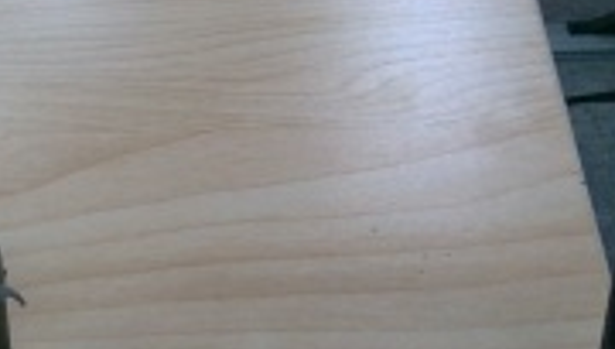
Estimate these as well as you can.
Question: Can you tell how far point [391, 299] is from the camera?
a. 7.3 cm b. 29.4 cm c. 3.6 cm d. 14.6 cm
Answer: d

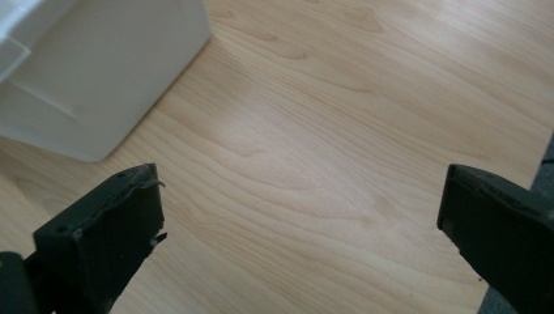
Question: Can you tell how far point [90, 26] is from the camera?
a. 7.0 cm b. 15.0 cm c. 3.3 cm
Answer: b

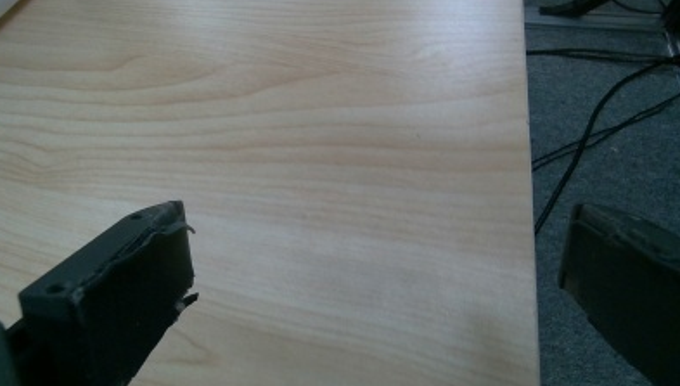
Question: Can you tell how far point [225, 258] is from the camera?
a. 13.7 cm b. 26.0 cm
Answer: a

